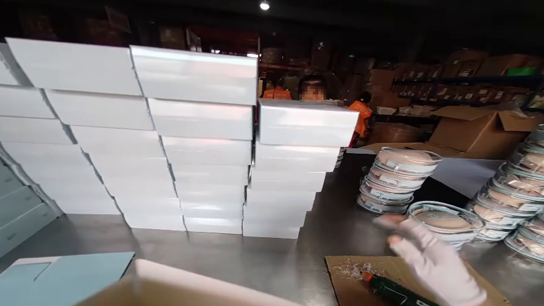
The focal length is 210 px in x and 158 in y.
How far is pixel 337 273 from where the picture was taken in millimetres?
368

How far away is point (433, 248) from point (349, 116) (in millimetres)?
247

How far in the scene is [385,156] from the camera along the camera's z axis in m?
0.595

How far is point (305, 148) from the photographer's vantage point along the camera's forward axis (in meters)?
0.344

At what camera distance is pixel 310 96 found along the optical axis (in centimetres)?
141.1

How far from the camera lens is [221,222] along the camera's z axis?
497mm

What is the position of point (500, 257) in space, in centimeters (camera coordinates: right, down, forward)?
(65.3, 38.5, 49.4)

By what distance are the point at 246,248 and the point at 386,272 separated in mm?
335

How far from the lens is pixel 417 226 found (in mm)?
234

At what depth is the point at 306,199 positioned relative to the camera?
0.413 meters

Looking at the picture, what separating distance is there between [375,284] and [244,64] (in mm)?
504

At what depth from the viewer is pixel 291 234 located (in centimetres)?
48.2

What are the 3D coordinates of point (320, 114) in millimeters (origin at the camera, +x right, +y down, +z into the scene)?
(69, -68, 315)

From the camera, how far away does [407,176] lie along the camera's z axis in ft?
1.909

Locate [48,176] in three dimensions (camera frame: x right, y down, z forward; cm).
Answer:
(-50.7, 7.5, 52.1)
